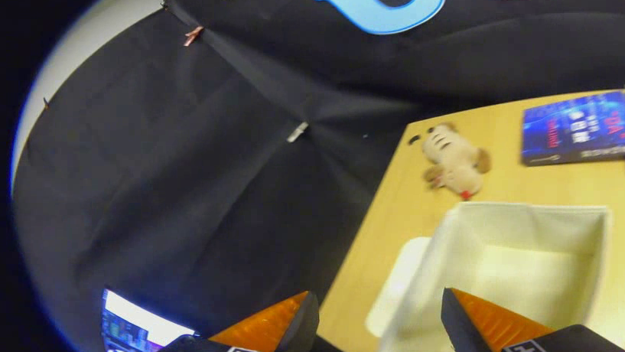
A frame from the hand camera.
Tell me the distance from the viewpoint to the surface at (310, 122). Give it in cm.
106.3
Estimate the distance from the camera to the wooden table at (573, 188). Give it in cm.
25.9
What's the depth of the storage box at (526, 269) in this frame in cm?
25.3
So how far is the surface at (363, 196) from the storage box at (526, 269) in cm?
90.6
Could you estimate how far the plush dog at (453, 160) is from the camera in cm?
48.5
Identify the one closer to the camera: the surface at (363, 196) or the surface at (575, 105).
surface at (575, 105)
